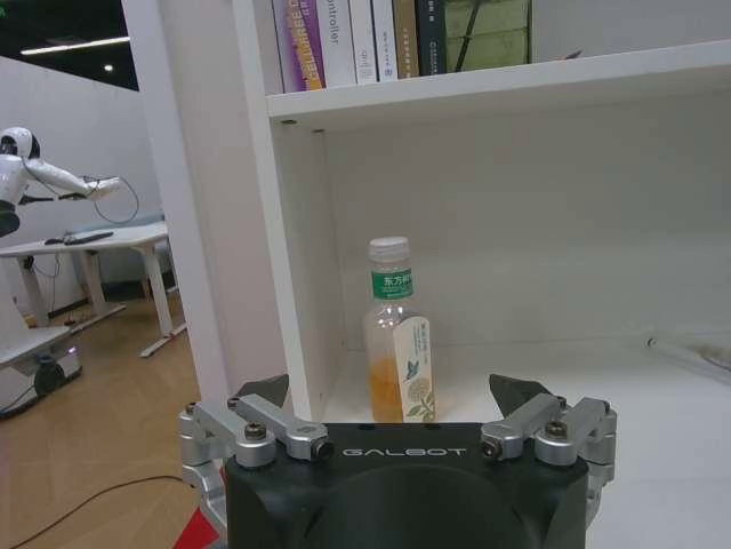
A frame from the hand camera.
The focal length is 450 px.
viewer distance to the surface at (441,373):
23.6 in
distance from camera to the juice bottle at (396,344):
17.3 in
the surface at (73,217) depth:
150.6 in
